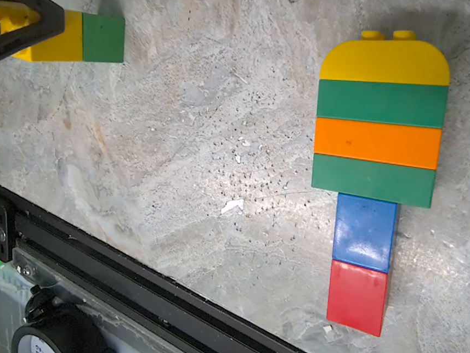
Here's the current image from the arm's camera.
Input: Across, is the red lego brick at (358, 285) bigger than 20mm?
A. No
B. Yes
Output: B.
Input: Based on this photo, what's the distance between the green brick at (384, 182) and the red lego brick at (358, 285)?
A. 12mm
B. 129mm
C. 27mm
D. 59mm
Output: D.
